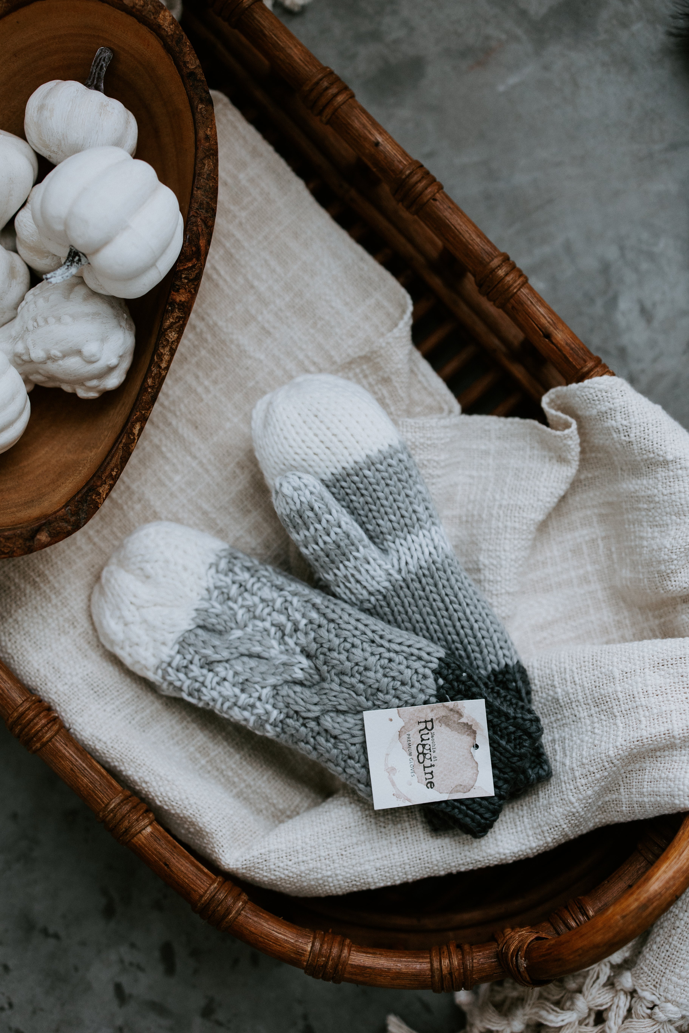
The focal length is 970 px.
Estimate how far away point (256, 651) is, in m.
0.569
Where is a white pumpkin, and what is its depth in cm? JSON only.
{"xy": [110, 221], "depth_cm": 48.6}
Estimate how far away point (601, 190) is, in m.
0.730
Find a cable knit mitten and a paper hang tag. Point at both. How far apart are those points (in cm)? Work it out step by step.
Cable knit mitten: at (283, 656), depth ~ 56.8 cm
Paper hang tag: at (429, 753), depth ~ 54.8 cm
Gap across the image ~ 9.8 cm
Depth gap = 56.8 - 54.8 = 2.0 cm
Straight-line distance = sqrt(gap across the image**2 + depth gap**2) = sqrt(9.8**2 + 2.0**2) = 10.0 cm
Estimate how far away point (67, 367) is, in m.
0.524
